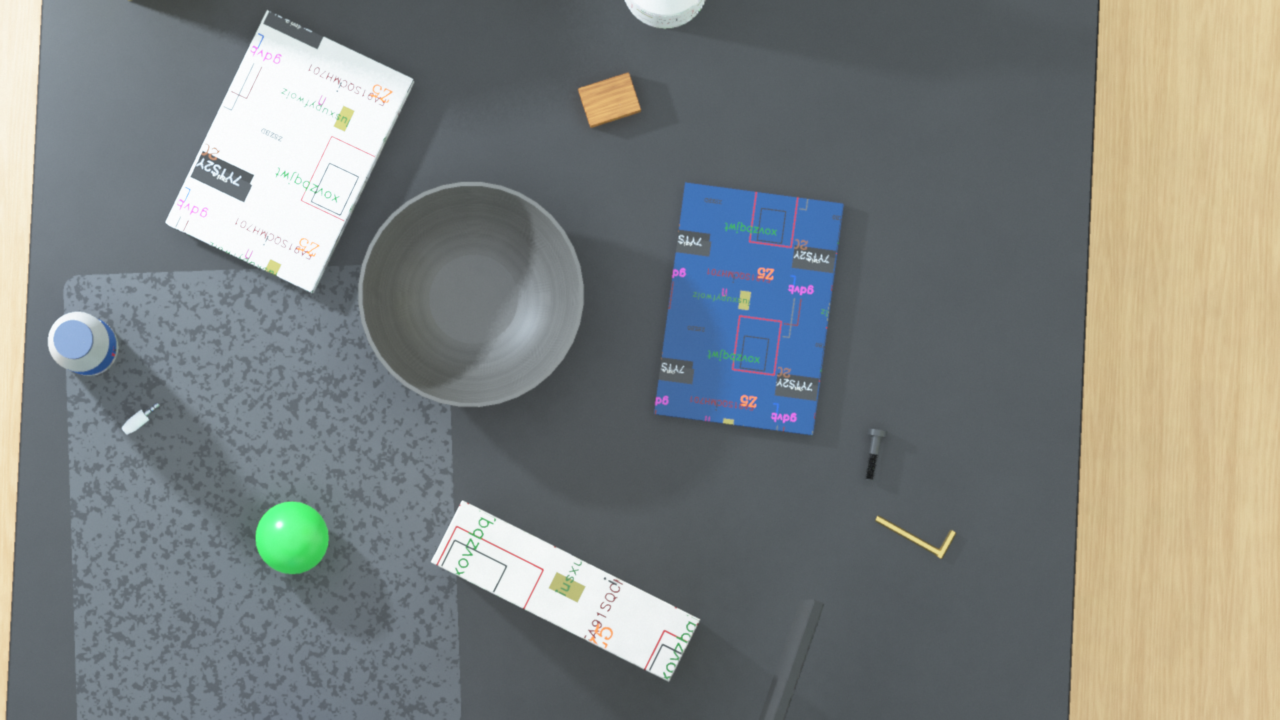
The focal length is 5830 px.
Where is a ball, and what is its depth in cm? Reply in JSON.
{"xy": [292, 537], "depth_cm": 454.1}
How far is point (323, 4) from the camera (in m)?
4.615
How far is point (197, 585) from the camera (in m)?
4.596
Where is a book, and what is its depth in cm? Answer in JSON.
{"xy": [290, 151], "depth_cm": 458.4}
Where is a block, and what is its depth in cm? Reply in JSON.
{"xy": [609, 100], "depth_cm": 459.3}
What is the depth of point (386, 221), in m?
4.531
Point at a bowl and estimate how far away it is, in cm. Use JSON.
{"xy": [470, 294], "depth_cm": 460.1}
